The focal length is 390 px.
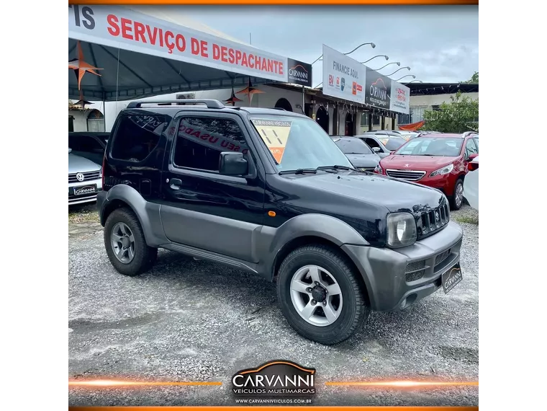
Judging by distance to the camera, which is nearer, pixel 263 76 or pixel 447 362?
pixel 447 362

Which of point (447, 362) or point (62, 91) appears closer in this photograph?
point (62, 91)

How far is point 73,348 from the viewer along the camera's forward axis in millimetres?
2463

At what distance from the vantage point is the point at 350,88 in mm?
3027

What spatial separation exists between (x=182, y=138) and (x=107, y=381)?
207cm

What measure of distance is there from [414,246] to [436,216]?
16.9 inches

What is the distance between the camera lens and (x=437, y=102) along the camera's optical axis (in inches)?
106

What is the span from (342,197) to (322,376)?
1.11m

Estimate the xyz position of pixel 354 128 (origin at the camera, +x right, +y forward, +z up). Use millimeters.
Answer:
(821, 3953, 777)

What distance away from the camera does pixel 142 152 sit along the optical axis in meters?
3.73

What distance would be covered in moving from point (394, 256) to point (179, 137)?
2.15 m

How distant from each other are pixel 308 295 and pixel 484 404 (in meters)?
1.18

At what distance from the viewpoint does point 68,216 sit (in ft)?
6.64

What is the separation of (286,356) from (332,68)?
1.85m

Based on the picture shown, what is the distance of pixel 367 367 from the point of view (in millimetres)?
2350

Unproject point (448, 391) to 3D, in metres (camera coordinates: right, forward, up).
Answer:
(0.92, 2.05, -0.98)

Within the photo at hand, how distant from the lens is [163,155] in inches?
140

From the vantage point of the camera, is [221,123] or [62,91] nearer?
[62,91]

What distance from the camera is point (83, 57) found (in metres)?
4.13

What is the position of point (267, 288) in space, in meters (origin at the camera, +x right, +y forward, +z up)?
(-0.06, 3.56, -0.76)

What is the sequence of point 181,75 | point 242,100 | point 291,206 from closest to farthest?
point 291,206, point 242,100, point 181,75

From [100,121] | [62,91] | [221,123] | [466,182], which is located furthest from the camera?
[100,121]

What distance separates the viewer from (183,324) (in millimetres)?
2824
